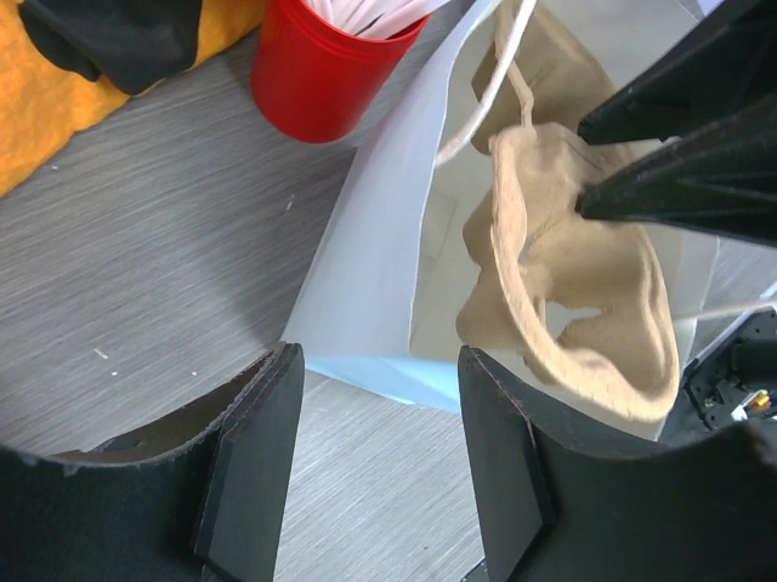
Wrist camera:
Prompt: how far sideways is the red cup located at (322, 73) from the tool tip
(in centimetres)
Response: 4.2 cm to the left

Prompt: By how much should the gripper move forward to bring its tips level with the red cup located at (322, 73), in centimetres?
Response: approx. 24.9 cm

